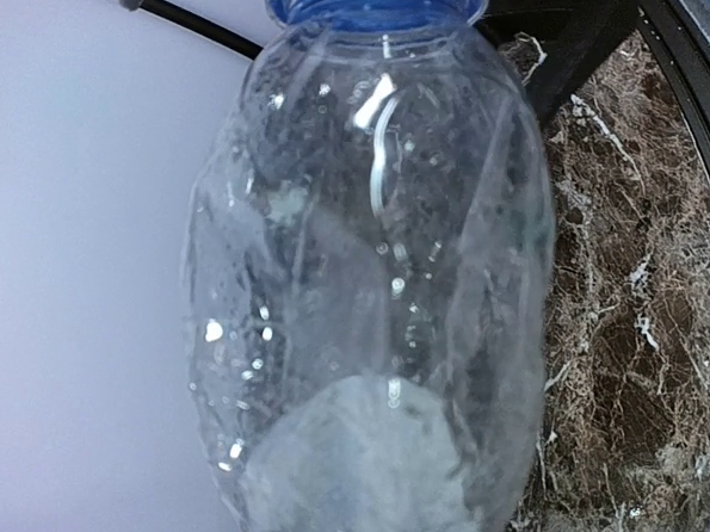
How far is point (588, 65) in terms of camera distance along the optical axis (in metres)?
0.09

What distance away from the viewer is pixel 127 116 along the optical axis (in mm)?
668

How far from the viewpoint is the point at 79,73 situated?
23.93 inches

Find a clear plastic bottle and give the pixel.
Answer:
(364, 278)

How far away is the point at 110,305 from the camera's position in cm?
58.3

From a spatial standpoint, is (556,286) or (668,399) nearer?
(668,399)

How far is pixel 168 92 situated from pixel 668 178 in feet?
2.80

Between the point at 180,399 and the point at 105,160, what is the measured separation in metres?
0.44

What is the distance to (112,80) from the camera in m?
0.66

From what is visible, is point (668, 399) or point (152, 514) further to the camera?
point (152, 514)

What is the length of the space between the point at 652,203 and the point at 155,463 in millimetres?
742

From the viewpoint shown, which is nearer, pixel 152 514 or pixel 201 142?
pixel 152 514

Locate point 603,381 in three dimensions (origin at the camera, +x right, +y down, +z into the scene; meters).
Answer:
(0.198, 0.092, 0.277)

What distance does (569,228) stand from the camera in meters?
0.33

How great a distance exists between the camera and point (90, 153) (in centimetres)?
60.5

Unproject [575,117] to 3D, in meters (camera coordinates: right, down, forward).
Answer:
(0.214, -0.144, 0.340)

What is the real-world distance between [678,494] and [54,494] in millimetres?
752

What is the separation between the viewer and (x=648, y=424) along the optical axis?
23.9 cm
